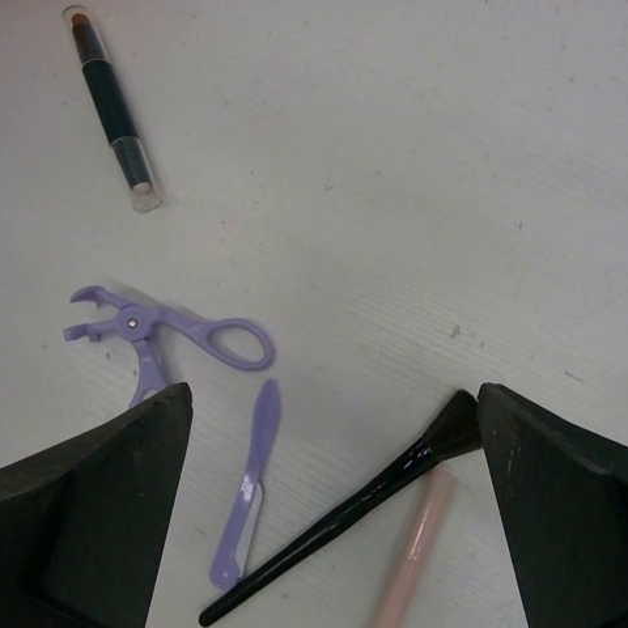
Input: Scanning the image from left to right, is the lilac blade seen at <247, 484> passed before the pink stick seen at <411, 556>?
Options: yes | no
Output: yes
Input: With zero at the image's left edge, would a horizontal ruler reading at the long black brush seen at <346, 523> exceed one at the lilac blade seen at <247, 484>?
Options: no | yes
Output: yes
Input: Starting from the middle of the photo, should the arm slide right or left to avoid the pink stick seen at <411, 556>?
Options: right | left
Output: left
